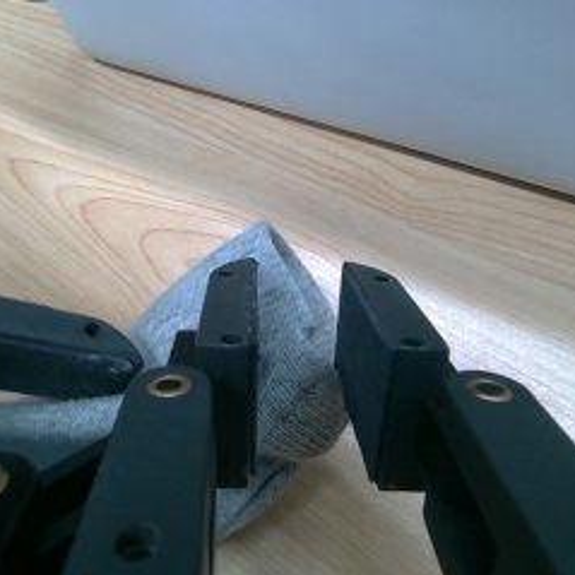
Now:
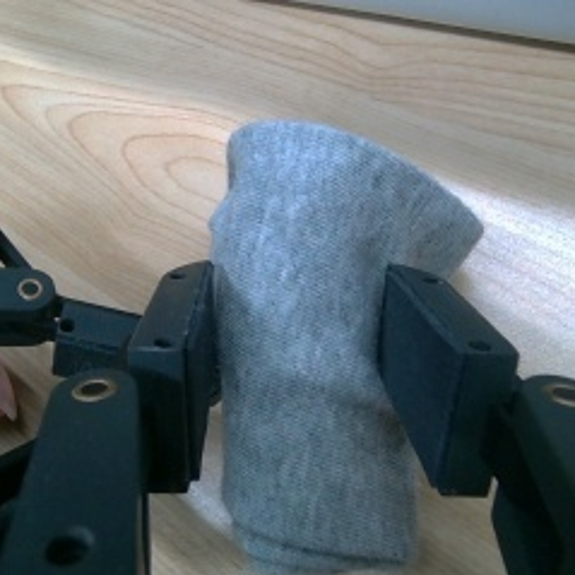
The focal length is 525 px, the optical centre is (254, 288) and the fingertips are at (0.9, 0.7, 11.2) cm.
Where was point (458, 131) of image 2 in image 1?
[499, 269]
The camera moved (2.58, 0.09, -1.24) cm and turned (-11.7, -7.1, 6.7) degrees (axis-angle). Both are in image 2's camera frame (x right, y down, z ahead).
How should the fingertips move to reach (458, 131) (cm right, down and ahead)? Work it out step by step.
Same point in image 1: (499, 269)
Lens distortion: small
Corrected for the turn = (499, 269) rotated by (11.7, 7.1, -6.7) degrees = (583, 118)
Disparity in x = 583 - 458 = 125 px
Pixels from centre = 583 - 254 = 329 px
Depth = (focal length * move right - pixels from centre * move ahead) / disparity = (525 * 2.58 - 329 * (-1.24)) / 125 = (1354.5 - (-407.96)) / 125 = 1762.46 / 125 = 14.1 cm
Right of the camera = (x - centre x) * depth / focal length = (458 - 254) * 14.1 / 525 = 5.5 cm
Down from the camera = (y - centre y) * depth / focal length = (131 - 288) * 14.1 / 525 = -4.2 cm
Offset = (right, down, depth) - fingertips = (5.5, -4.2, 14.1) - (0.9, 0.7, 11.2) = (4.6, -4.9, 2.9) cm
Between the fingers? no
